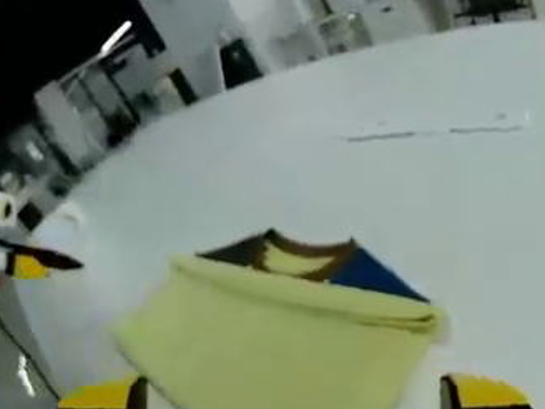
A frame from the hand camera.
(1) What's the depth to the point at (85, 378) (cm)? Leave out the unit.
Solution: 40.6
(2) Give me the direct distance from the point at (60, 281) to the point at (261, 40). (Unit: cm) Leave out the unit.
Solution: 265.9
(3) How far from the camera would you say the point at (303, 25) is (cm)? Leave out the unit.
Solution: 249.7
